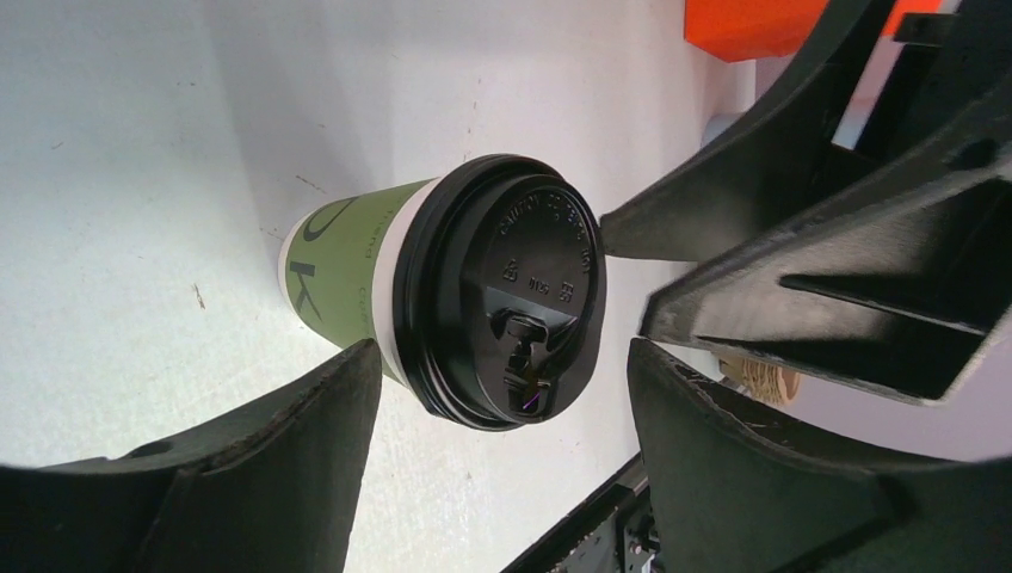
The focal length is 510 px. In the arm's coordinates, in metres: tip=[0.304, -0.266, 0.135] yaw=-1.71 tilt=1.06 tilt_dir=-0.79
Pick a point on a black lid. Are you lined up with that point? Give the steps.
Black lid: at (500, 263)
Spot straight below the gripper: (498, 348)
Error right in the picture: about 0.004 m
Error up in the picture: about 0.025 m
Picture right, in the arm's axes = (cos(yaw), sin(yaw)) = (cos(-1.71), sin(-1.71)) = (-0.139, -0.990)
Picture up, in the arm's axes = (-sin(yaw), cos(yaw)) = (0.990, -0.139)
Move = error right * picture right + error up * picture up = 0.004 * (-0.139, -0.990) + 0.025 * (0.990, -0.139) = (0.024, -0.007) m
Goal = tip + move = (0.304, -0.266) + (0.024, -0.007) = (0.328, -0.273) m
Distance to move = sqrt(0.024^2 + (-0.007)^2) = 0.025 m
Lined up (within 0.02 m)? 0.025 >= 0.02, so no
